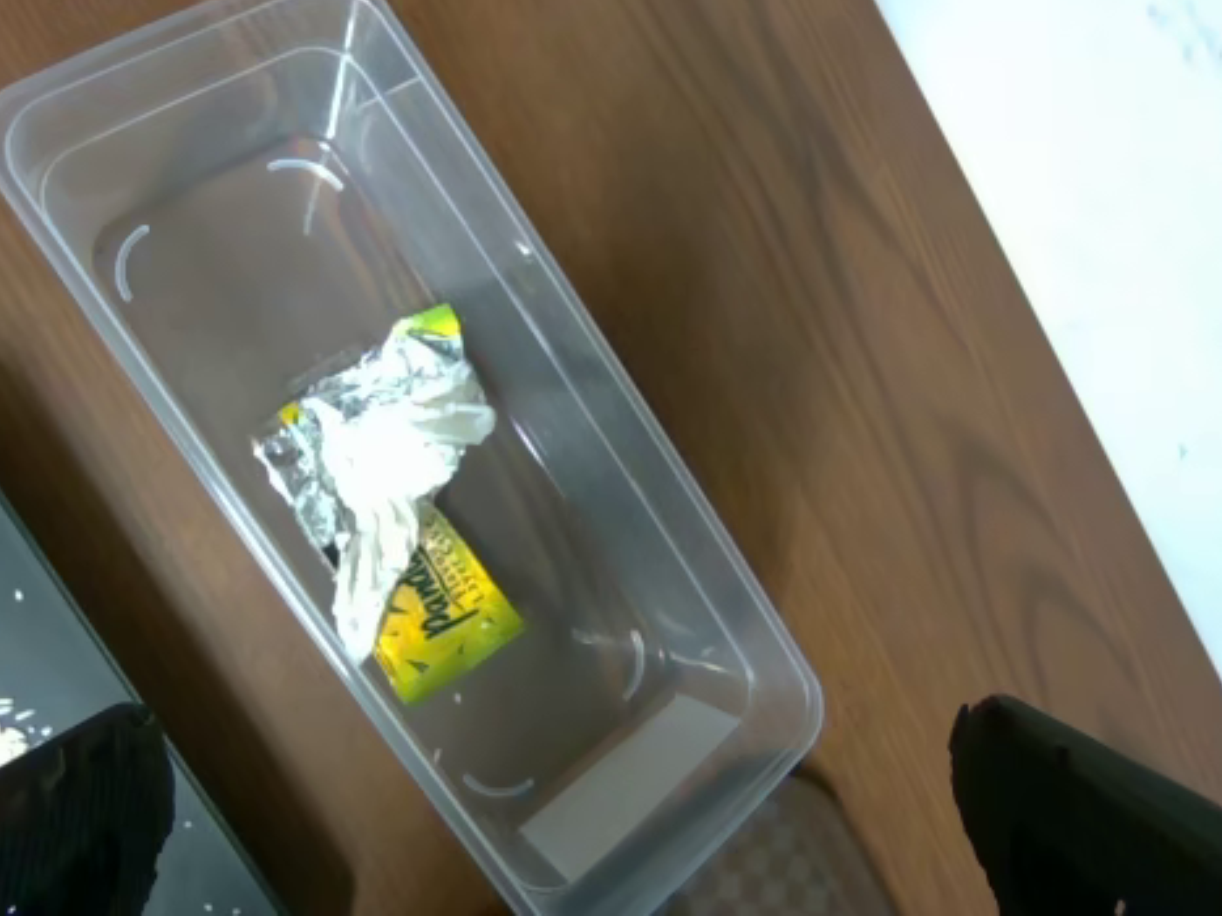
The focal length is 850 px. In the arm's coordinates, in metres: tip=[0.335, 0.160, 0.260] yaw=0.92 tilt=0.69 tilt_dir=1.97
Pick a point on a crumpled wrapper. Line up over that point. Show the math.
Crumpled wrapper: pixel (399, 509)
Where the gripper would land: (305, 614)
Gap right in the image ≈ 0.032 m
Gap up in the image ≈ 0.038 m
Image right, in the arm's axes = (cos(yaw), sin(yaw)) = (cos(0.92), sin(0.92)) = (0.606, 0.796)
Image up, in the arm's axes = (-sin(yaw), cos(yaw)) = (-0.796, 0.606)
Move = gap right × image right + gap up × image up = 0.032 × (0.606, 0.796) + 0.038 × (-0.796, 0.606) = (-0.011, 0.049) m
Goal = tip + move = (0.335, 0.160) + (-0.011, 0.049) = (0.324, 0.209) m
Length of the move = √((-0.011)² + 0.049²) = 0.050 m
Lined up to begin with (within 0.02 m)? 0.050 ≥ 0.02, so no
